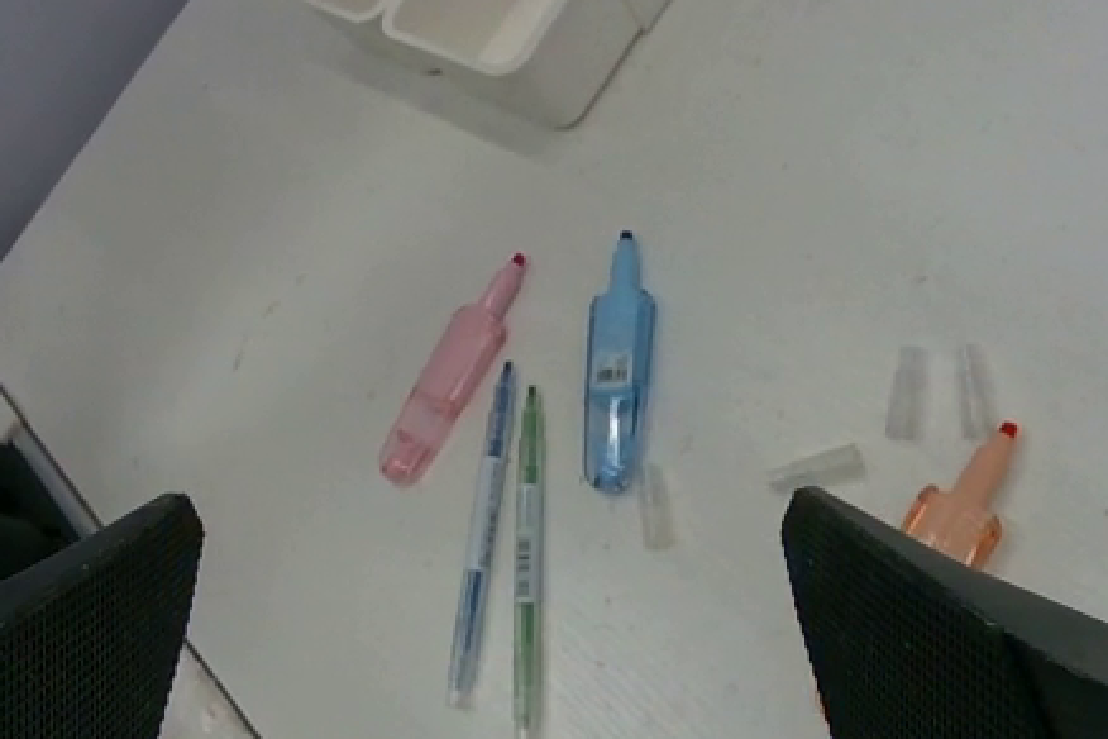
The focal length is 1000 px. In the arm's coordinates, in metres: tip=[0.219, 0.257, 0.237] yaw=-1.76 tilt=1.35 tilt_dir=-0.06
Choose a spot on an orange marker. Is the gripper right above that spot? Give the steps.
Orange marker: pixel (954, 522)
Spot straight below the gripper: (842, 683)
Error right in the picture ≈ 0.044 m
Error up in the picture ≈ 0.045 m
Picture right, in the arm's axes = (cos(yaw), sin(yaw)) = (cos(-1.76), sin(-1.76)) = (-0.188, -0.982)
Picture up, in the arm's axes = (-sin(yaw), cos(yaw)) = (0.982, -0.188)
Move = error right · picture right + error up · picture up = 0.044 · (-0.188, -0.982) + 0.045 · (0.982, -0.188) = (0.036, -0.052) m
Goal = tip + move = (0.219, 0.257) + (0.036, -0.052) = (0.255, 0.205) m
Distance to move = √(0.036² + (-0.052)²) = 0.063 m
Lined up (within 0.02 m)? 0.063 ≥ 0.02, so no
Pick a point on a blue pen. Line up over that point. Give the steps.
Blue pen: pixel (623, 312)
Spot straight below the gripper: (842, 683)
Error right in the picture ≈ -0.063 m
Error up in the picture ≈ 0.149 m
Picture right, in the arm's axes = (cos(yaw), sin(yaw)) = (cos(-1.76), sin(-1.76)) = (-0.188, -0.982)
Picture up, in the arm's axes = (-sin(yaw), cos(yaw)) = (0.982, -0.188)
Move = error right · picture right + error up · picture up = -0.063 · (-0.188, -0.982) + 0.149 · (0.982, -0.188) = (0.158, 0.034) m
Goal = tip + move = (0.219, 0.257) + (0.158, 0.034) = (0.377, 0.291) m
Distance to move = √(0.158² + 0.034²) = 0.162 m
Lined up before the move (within 0.02 m)? 0.162 ≥ 0.02, so no
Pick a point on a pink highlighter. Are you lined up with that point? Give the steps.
Pink highlighter: pixel (471, 342)
Spot straight below the gripper: (842, 683)
Error right in the picture ≈ -0.136 m
Error up in the picture ≈ 0.153 m
Picture right, in the arm's axes = (cos(yaw), sin(yaw)) = (cos(-1.76), sin(-1.76)) = (-0.188, -0.982)
Picture up, in the arm's axes = (-sin(yaw), cos(yaw)) = (0.982, -0.188)
Move = error right · picture right + error up · picture up = -0.136 · (-0.188, -0.982) + 0.153 · (0.982, -0.188) = (0.176, 0.105) m
Goal = tip + move = (0.219, 0.257) + (0.176, 0.105) = (0.395, 0.362) m
Distance to move = √(0.176² + 0.105²) = 0.205 m
Lined up (within 0.02 m)? 0.205 ≥ 0.02, so no
